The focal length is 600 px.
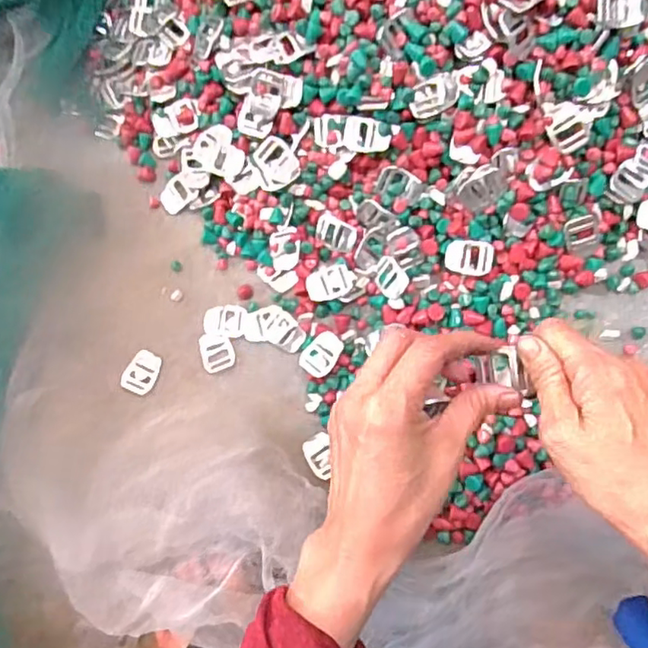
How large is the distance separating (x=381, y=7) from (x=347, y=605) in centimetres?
44.2

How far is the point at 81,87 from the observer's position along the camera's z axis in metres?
0.599

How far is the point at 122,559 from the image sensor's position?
0.437m

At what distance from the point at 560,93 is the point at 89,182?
442 mm

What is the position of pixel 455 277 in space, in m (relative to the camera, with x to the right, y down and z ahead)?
(0.119, -0.042, 0.540)

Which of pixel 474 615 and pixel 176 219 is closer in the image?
pixel 474 615

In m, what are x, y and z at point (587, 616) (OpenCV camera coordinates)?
(0.152, 0.169, 0.344)

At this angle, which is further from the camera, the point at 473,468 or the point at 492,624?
the point at 473,468

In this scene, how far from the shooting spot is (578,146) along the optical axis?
0.493 meters

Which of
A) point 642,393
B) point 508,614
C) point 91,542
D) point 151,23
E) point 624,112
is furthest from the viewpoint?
point 151,23

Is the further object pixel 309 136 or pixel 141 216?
pixel 141 216

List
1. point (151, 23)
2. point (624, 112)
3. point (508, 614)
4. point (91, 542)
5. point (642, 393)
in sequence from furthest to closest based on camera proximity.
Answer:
point (151, 23) → point (624, 112) → point (91, 542) → point (508, 614) → point (642, 393)

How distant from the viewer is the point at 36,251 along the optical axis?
589 millimetres

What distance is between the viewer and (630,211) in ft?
1.705

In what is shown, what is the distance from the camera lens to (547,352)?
30.5 cm

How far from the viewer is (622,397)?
0.907ft

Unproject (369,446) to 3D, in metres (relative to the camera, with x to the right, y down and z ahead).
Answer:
(0.022, 0.059, 0.288)

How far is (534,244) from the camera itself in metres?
0.518

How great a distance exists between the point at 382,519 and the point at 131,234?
0.412 meters

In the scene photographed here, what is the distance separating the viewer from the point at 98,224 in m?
0.589

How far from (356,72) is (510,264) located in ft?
0.688

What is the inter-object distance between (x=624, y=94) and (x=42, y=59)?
0.548 metres

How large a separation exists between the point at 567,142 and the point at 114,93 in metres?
0.426
